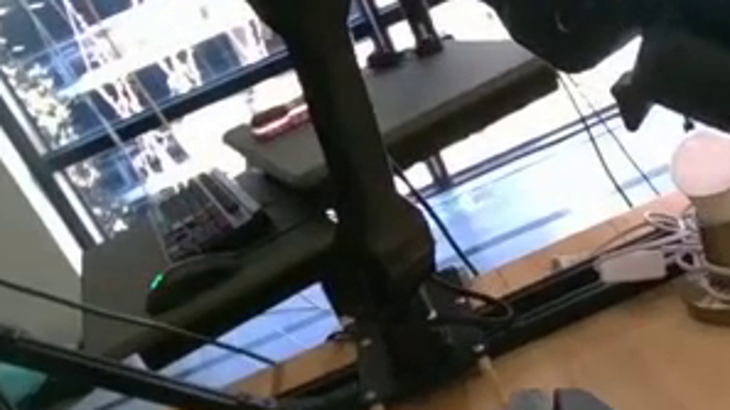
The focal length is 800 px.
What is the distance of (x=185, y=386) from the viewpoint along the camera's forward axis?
0.74 m

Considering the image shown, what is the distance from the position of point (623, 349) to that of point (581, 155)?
311.0 cm

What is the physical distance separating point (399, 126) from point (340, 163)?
463 millimetres

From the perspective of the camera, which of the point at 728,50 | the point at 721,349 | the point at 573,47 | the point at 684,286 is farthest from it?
the point at 684,286

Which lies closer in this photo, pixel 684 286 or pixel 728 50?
pixel 728 50

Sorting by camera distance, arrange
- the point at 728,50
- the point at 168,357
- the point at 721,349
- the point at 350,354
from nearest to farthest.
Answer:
the point at 728,50 < the point at 721,349 < the point at 350,354 < the point at 168,357

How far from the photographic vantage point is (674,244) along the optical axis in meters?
0.69

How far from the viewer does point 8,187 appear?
366.3 centimetres

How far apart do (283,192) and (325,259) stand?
9.50 inches

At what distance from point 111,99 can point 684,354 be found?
3.50m

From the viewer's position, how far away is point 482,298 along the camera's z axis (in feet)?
2.57

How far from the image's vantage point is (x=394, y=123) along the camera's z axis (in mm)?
1120

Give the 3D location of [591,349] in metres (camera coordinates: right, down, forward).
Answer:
(0.197, 0.126, 0.666)

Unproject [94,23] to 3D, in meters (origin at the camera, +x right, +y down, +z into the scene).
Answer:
(-1.130, -0.763, 3.696)

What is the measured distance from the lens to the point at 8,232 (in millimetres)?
3695

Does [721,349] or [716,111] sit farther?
[721,349]

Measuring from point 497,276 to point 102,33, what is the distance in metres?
3.21

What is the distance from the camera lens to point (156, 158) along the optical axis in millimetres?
3855

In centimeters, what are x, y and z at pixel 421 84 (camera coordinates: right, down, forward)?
(9.4, -18.7, 127.5)

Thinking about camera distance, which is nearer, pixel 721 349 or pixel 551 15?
pixel 551 15

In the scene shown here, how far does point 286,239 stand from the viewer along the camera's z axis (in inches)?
42.89

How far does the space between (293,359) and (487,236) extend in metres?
2.43

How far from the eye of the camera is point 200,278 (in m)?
1.06
